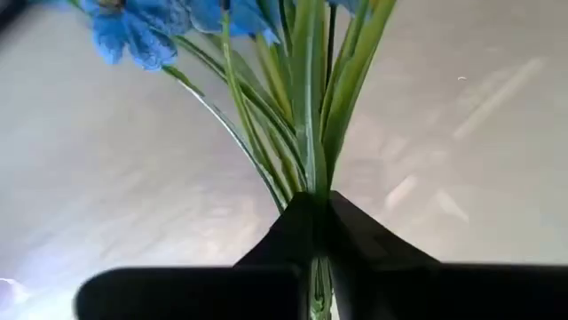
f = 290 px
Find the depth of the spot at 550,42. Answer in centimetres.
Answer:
approx. 15.2 centimetres
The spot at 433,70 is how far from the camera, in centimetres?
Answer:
approx. 15.4 centimetres
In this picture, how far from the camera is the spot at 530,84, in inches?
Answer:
approx. 6.0 inches
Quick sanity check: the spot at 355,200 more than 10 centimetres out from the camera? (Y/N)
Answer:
Y
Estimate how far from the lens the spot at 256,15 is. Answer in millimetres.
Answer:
approx. 135 millimetres
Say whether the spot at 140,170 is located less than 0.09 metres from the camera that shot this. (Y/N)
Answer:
N
